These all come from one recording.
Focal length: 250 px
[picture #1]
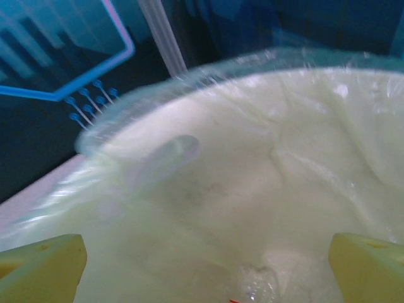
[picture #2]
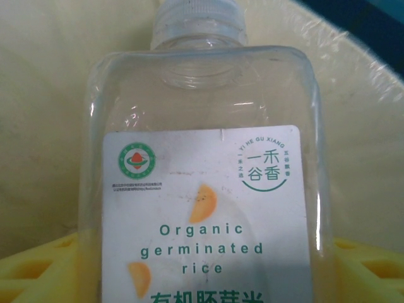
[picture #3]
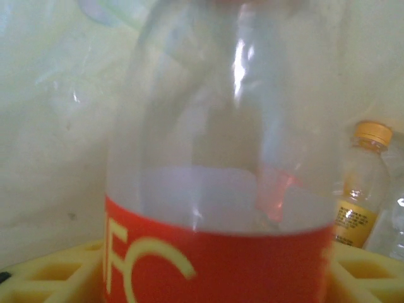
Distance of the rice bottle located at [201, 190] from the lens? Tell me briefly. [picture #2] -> Roughly 6.8 centimeters.
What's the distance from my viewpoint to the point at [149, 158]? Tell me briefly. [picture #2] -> Maybe 6.9 centimeters.
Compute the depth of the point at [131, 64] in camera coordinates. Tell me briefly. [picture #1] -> Roughly 59.3 centimeters from the viewpoint.
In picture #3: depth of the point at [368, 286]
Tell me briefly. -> That's 5.7 centimeters.
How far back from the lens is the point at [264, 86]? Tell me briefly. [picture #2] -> 7.6 centimeters from the camera.
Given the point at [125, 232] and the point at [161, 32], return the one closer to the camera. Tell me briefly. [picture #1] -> Pretty sure it's the point at [125, 232].
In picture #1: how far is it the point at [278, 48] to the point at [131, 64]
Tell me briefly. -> Looks like 40.8 centimeters.
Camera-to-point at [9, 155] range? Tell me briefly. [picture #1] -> Roughly 56.2 centimeters.
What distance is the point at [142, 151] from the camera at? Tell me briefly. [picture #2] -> Roughly 6.9 centimeters.
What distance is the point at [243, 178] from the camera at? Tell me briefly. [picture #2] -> Maybe 7.0 centimeters.
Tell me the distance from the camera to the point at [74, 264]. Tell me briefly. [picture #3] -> Roughly 6.9 centimeters.
